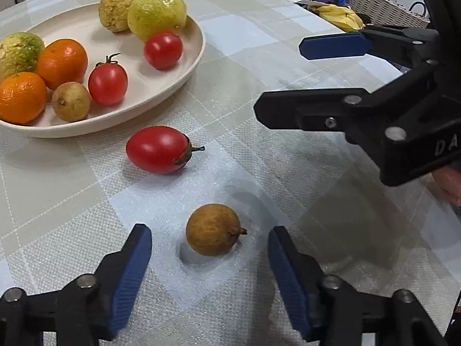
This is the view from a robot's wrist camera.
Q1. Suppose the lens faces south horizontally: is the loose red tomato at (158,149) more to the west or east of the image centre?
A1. East

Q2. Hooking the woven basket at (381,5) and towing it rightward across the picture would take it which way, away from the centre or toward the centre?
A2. Away from the centre

